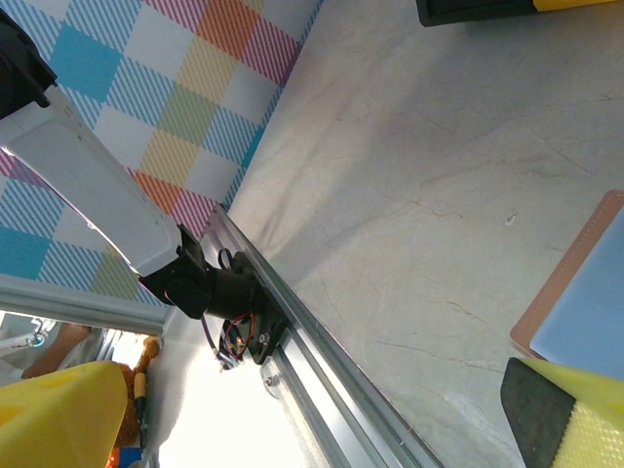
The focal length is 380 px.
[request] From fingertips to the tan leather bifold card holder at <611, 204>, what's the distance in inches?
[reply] 8.5 inches
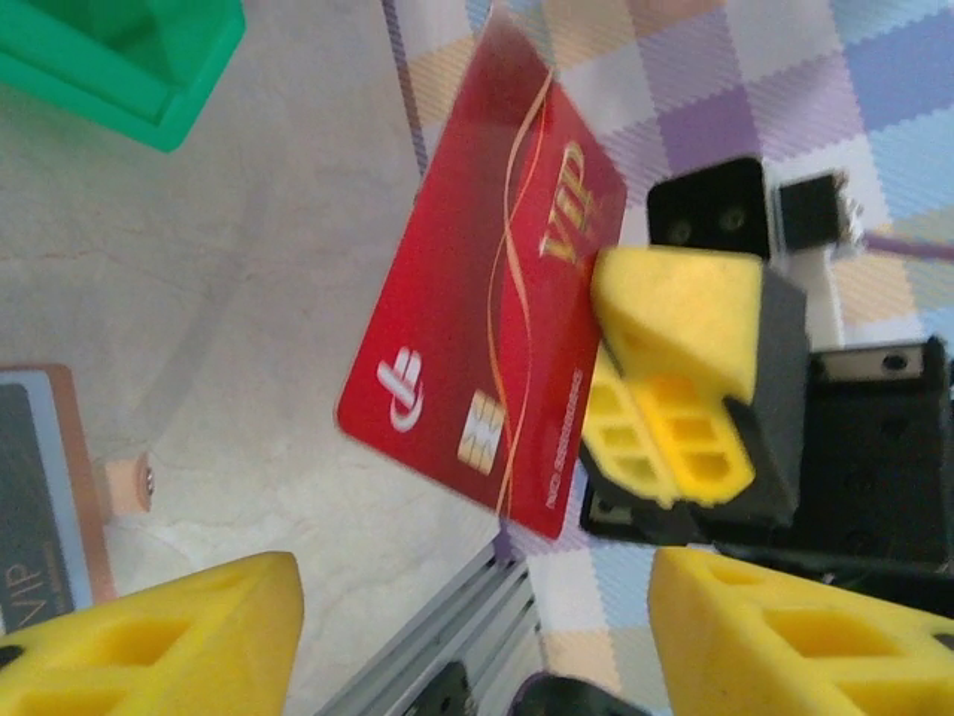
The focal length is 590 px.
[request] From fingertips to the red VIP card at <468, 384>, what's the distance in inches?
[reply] 1.3 inches
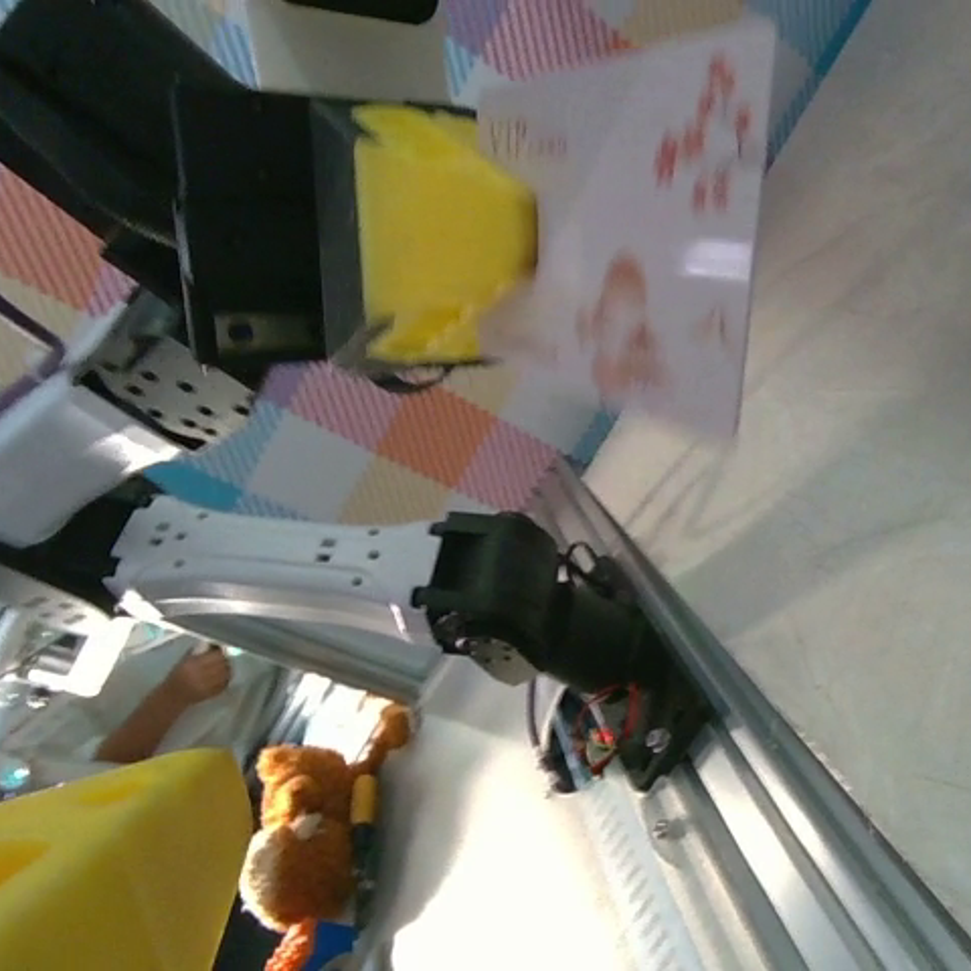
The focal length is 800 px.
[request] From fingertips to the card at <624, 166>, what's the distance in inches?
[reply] 3.7 inches
